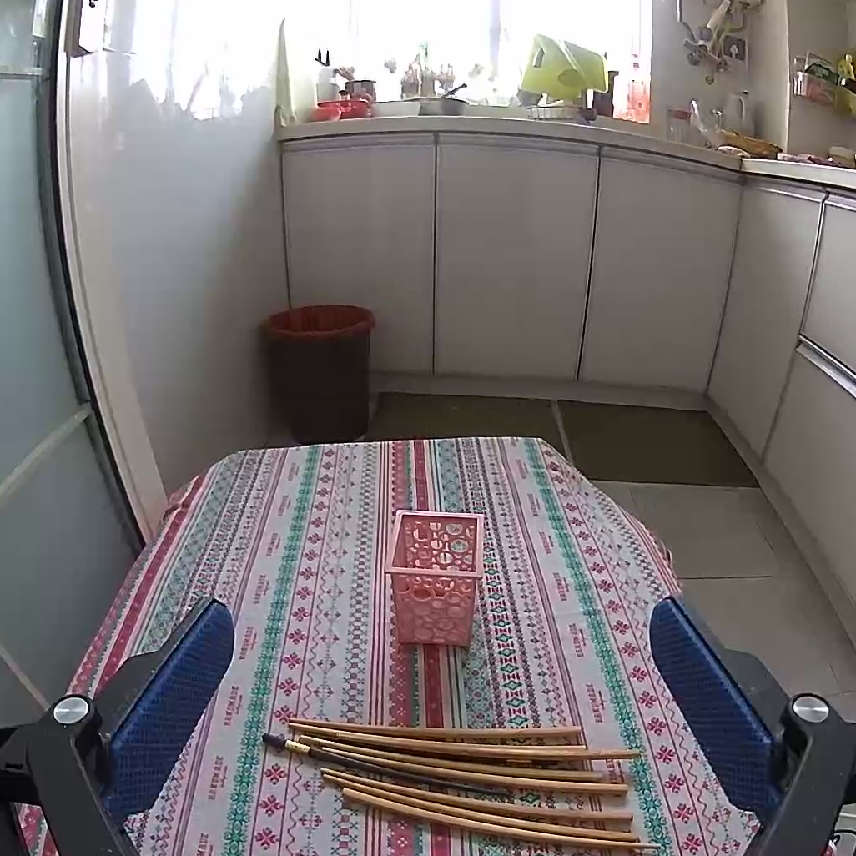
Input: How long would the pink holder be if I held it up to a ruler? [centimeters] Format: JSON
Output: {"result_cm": 12.0}
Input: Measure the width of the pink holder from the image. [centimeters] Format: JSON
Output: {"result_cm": 7.1}
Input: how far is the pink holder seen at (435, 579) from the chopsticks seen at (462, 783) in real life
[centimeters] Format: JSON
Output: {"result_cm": 16.5}
